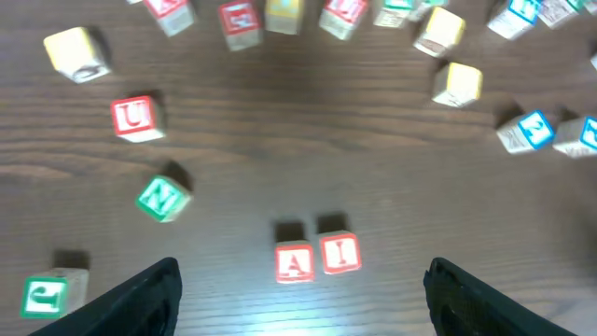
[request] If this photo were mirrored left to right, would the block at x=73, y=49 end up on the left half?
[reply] no
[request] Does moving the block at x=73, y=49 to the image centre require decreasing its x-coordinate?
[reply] no
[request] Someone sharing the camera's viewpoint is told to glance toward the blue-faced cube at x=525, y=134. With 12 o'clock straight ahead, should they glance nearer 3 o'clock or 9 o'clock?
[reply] 3 o'clock
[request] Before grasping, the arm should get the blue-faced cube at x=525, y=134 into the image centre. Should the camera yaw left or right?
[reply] right
